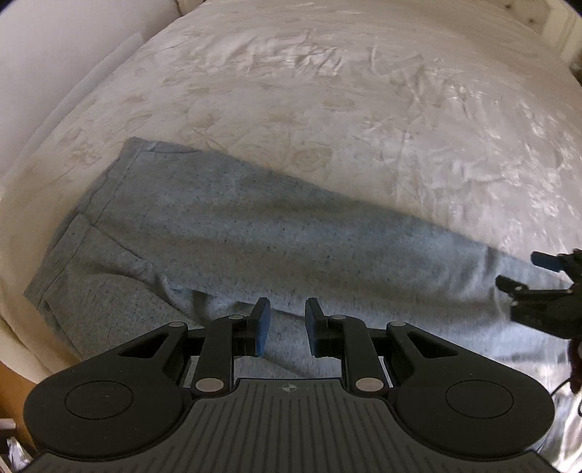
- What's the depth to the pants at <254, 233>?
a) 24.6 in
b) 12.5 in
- b) 12.5 in
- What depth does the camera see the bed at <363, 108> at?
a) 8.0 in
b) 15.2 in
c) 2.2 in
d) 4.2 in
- b) 15.2 in
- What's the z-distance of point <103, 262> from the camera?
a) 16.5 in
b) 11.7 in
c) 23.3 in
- b) 11.7 in
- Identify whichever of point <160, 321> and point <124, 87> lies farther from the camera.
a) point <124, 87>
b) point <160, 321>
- a) point <124, 87>
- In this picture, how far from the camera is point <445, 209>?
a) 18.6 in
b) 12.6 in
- b) 12.6 in
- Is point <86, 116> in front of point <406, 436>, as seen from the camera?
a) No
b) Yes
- a) No
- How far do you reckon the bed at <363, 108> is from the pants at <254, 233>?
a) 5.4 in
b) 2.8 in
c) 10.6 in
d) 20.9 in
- c) 10.6 in
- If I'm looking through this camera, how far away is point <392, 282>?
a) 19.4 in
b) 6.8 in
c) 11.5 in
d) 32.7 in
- c) 11.5 in
